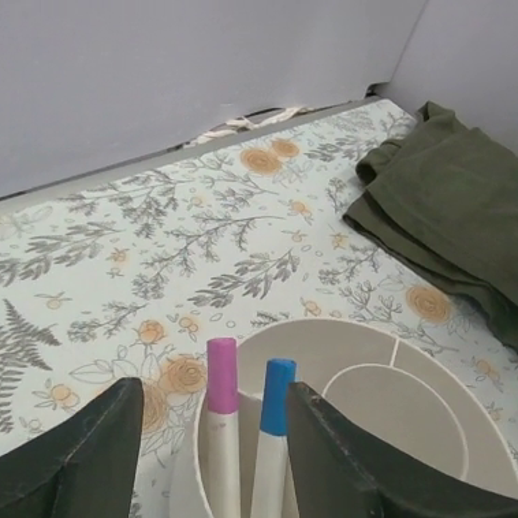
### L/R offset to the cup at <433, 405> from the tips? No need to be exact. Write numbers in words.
right four inches

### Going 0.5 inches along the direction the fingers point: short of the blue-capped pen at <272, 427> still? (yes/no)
yes

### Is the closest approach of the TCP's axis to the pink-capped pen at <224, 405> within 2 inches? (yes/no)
no

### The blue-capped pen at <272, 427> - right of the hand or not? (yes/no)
yes

